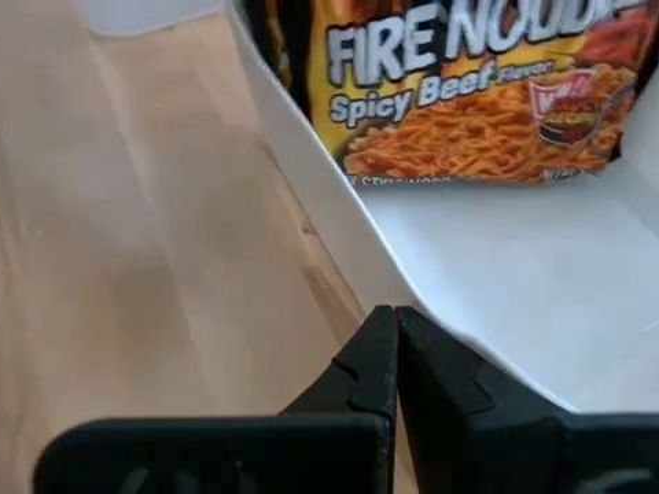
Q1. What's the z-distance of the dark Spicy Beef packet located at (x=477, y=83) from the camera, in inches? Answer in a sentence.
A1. The z-distance from the camera to the dark Spicy Beef packet located at (x=477, y=83) is 6.0 in.

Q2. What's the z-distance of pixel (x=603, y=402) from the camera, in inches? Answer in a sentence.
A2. The z-distance from the camera to pixel (x=603, y=402) is 5.7 in.

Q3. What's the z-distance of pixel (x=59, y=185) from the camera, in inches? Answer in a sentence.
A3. The z-distance from the camera to pixel (x=59, y=185) is 7.6 in.

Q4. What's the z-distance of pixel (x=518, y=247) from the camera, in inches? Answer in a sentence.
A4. The z-distance from the camera to pixel (x=518, y=247) is 6.8 in.

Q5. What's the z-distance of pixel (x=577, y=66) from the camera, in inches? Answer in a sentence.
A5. The z-distance from the camera to pixel (x=577, y=66) is 6.0 in.

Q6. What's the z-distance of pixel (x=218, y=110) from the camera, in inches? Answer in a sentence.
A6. The z-distance from the camera to pixel (x=218, y=110) is 8.6 in.

